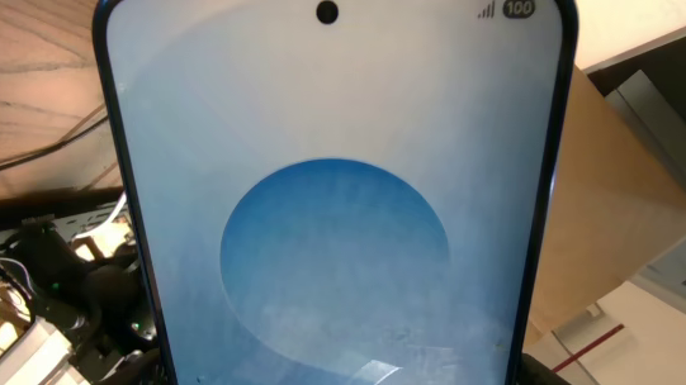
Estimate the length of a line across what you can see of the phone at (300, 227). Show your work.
Actual span ≈ 7.6 cm
Endpoints: (136, 227), (543, 227)
Span in the image = 543 - 136 = 407 px
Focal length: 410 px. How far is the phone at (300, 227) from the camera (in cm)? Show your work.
Distance = focal length × actual span / span in the image = 410 × 7.6 / 407 = 7.7 cm
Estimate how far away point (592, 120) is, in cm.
86.3
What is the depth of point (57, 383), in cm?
45.9
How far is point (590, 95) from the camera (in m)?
0.86
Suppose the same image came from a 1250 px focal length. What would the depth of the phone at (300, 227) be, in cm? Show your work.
Distance = focal length × actual span / span in the image = 1250 × 7.6 / 407 = 23.3 cm
